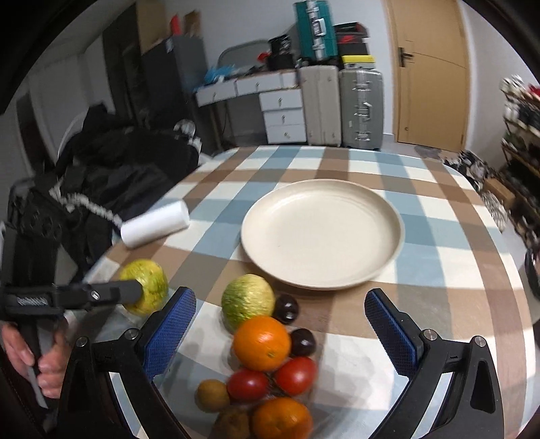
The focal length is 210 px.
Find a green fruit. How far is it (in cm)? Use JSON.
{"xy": [248, 296], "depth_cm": 15.6}
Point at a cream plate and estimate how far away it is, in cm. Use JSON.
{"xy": [314, 233], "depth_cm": 25.9}
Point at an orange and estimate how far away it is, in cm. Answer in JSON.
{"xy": [261, 342], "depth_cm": 12.3}
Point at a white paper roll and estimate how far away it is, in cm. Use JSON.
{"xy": [147, 227], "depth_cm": 28.4}
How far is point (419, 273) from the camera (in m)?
0.19
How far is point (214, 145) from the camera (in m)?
2.08
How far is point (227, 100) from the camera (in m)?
1.93
